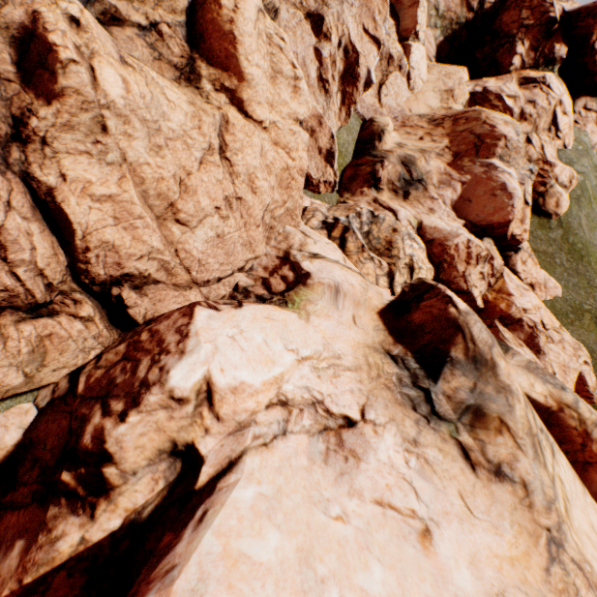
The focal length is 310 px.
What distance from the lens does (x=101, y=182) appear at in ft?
18.9

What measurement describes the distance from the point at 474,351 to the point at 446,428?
2167 millimetres

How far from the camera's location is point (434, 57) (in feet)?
64.1

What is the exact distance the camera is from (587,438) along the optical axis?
25.8ft

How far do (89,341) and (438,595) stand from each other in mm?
6797

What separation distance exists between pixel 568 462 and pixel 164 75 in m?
13.5

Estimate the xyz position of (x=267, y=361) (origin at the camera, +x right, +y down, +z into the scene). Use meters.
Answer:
(-0.58, 1.18, 5.79)

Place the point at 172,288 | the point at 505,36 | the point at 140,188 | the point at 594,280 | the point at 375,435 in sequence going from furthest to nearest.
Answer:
the point at 505,36
the point at 594,280
the point at 172,288
the point at 140,188
the point at 375,435

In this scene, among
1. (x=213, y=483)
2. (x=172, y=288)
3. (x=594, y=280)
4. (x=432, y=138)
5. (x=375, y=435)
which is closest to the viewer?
(x=213, y=483)

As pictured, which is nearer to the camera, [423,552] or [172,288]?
[423,552]

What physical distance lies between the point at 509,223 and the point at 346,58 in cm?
803

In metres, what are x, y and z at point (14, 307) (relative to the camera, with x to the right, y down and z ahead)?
(-5.00, 0.15, 5.43)

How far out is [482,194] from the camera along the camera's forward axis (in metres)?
11.3

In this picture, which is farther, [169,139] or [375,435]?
[169,139]

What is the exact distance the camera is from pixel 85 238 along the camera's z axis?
5.74 m

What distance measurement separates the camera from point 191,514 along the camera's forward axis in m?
3.78

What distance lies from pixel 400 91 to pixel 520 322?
11.5m

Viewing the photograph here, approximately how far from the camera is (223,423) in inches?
196

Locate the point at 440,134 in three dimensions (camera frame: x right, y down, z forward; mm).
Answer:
(6028, -6926, 13137)

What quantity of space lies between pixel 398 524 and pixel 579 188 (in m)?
19.4

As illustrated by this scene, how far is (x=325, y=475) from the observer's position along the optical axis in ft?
16.8

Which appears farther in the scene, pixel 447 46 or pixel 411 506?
pixel 447 46

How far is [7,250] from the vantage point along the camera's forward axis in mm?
5053
